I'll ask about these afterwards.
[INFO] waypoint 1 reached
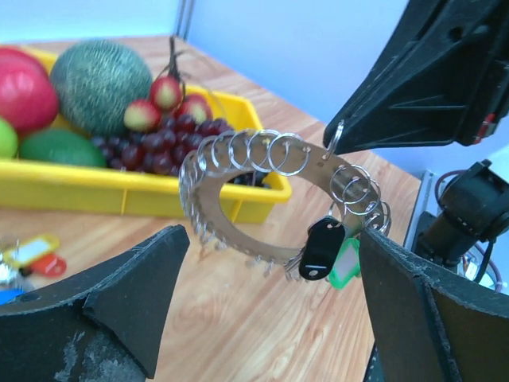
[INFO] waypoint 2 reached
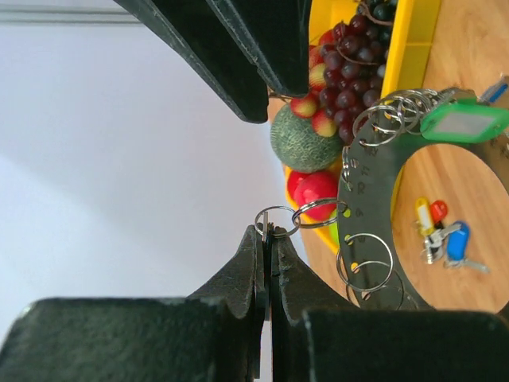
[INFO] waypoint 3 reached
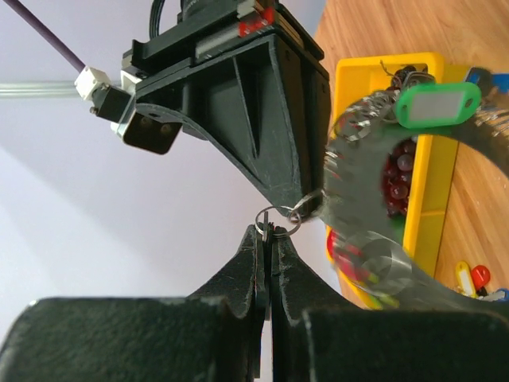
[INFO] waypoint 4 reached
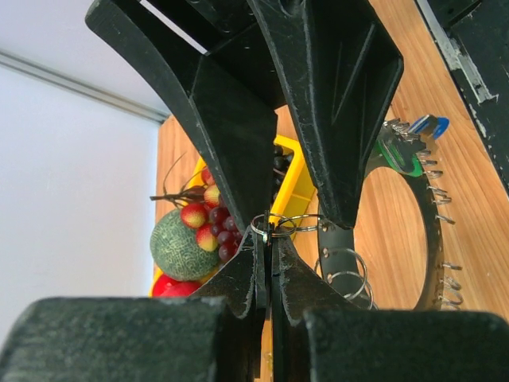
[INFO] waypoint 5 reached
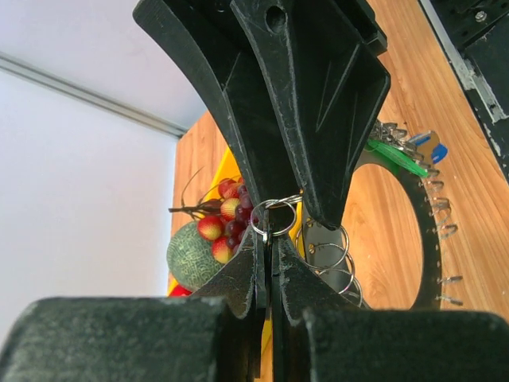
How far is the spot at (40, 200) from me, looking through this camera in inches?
29.4 inches.
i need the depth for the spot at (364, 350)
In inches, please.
1.3 inches.
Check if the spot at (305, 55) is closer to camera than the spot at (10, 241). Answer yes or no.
Yes.
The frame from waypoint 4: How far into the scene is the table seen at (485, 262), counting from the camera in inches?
11.2 inches.
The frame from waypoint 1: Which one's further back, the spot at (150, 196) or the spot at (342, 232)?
The spot at (150, 196).
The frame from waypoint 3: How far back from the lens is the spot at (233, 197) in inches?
34.0 inches.
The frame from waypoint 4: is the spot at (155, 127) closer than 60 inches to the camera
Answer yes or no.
Yes.
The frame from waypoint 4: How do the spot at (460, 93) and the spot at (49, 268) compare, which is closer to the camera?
The spot at (460, 93).
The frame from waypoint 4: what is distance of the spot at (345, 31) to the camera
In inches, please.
5.0 inches.
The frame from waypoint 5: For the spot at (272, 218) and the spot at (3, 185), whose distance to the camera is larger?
The spot at (3, 185).
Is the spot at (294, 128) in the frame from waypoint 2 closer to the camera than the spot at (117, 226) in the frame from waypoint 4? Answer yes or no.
Yes.
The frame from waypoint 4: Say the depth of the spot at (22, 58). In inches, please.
32.3 inches.
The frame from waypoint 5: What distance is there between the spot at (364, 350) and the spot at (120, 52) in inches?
36.0 inches.
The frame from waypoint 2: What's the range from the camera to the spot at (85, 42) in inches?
32.8 inches.
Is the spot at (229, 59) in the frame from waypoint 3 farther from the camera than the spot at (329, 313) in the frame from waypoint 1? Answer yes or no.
No.
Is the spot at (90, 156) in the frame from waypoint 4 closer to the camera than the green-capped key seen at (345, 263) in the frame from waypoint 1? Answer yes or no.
No.
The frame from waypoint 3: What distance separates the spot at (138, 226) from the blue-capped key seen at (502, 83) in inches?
28.4 inches.
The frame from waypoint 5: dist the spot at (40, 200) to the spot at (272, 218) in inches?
29.8 inches.
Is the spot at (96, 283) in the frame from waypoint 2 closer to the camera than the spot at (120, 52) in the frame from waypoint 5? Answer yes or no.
Yes.
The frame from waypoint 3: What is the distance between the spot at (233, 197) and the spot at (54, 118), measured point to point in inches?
19.5 inches.
